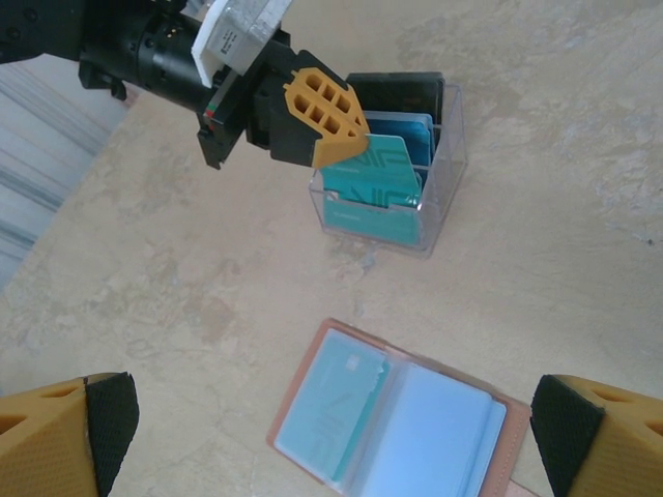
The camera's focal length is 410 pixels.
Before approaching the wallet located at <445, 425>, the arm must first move 3 in right and 6 in down.
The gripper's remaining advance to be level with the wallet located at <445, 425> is 4 in.
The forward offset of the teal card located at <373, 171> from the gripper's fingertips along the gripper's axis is 9 in.
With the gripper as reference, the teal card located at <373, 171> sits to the right.
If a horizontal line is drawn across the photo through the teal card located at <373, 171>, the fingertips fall below it.
